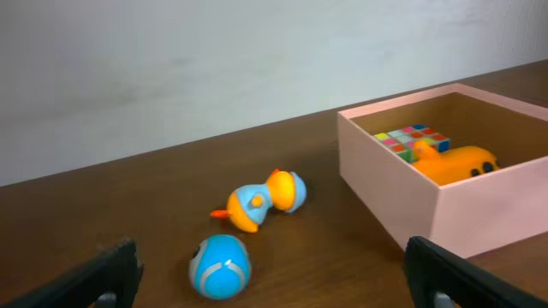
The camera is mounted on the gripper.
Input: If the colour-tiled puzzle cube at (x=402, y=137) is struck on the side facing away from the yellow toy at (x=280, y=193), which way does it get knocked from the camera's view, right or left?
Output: left
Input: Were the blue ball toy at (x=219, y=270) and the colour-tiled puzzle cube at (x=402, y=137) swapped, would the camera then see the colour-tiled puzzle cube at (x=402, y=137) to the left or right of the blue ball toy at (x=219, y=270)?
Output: left
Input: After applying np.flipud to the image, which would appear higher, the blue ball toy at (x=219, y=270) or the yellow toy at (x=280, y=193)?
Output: the blue ball toy
